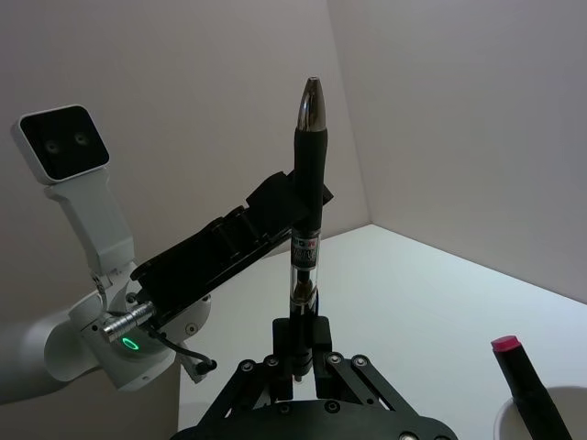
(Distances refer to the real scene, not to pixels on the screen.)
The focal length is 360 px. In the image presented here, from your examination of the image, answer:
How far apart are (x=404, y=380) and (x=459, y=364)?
0.207 feet

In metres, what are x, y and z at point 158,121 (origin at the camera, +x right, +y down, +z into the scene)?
(-0.266, -0.197, 0.717)

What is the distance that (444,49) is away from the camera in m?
0.510

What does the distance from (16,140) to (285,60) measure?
624 millimetres

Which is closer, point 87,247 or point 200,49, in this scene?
point 87,247

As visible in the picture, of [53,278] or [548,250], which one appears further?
[53,278]

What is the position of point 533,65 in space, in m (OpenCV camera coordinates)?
(0.272, -0.175, 0.403)

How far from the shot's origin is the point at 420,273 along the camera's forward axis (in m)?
0.595

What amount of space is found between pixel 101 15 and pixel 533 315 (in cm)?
83.4

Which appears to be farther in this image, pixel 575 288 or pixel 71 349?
pixel 575 288

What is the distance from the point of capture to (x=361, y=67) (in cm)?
71.5

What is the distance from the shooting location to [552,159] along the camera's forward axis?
0.416m

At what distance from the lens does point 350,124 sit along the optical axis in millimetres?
822

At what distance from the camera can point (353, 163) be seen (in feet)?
2.779

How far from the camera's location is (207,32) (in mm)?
700

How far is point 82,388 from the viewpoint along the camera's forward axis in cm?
76.9

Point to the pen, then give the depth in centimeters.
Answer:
(307, 211), 14.4 centimeters

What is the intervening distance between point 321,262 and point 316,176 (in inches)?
24.64
